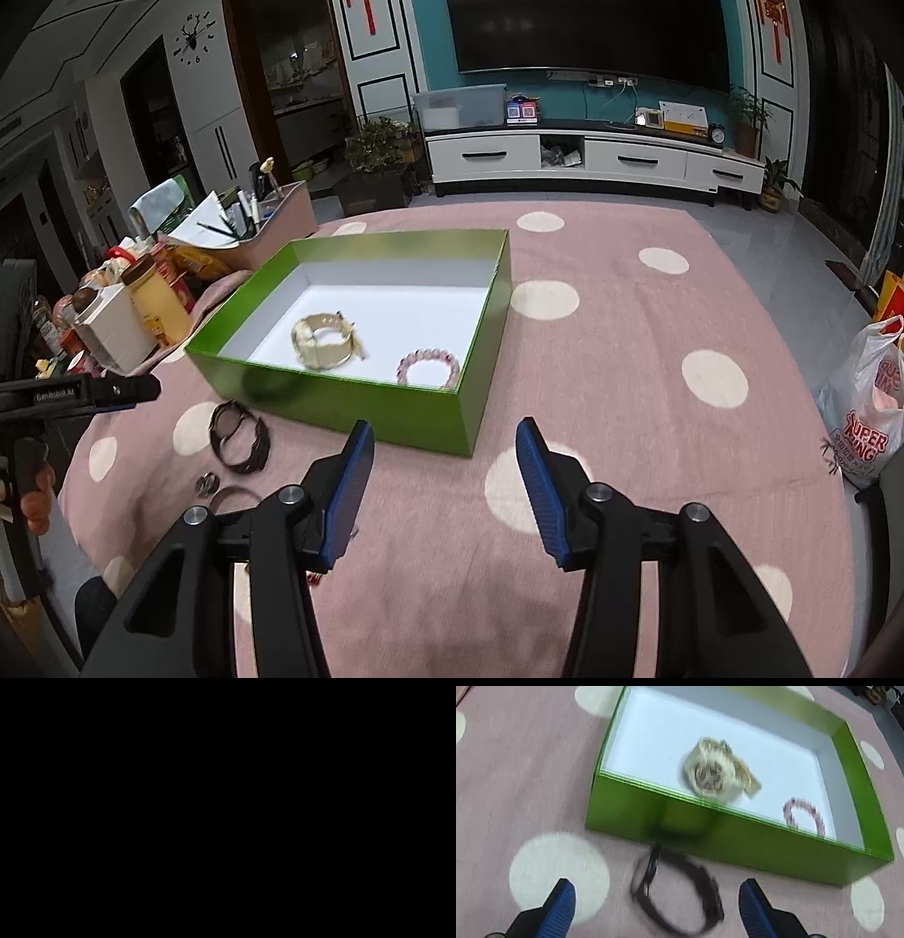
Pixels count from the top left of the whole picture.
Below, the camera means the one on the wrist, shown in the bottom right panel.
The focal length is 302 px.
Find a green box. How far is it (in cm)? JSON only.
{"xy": [719, 831], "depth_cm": 20.3}
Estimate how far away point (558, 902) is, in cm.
9.9
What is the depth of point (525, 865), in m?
0.198
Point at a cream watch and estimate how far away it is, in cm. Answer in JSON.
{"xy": [717, 774], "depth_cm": 25.3}
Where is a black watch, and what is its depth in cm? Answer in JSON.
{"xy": [678, 898], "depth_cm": 22.0}
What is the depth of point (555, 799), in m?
0.234
